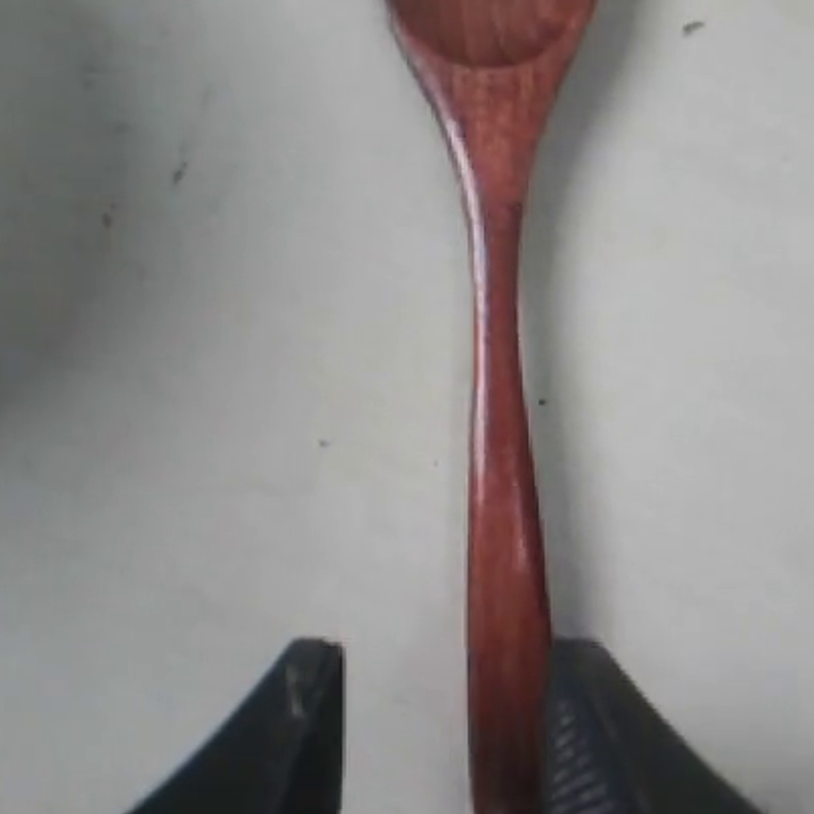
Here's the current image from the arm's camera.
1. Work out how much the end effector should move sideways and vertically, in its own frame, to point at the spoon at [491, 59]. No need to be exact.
1 centimeter right and 7 centimeters up
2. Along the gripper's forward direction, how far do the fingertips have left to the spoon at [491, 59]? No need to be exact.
roughly 8 centimeters
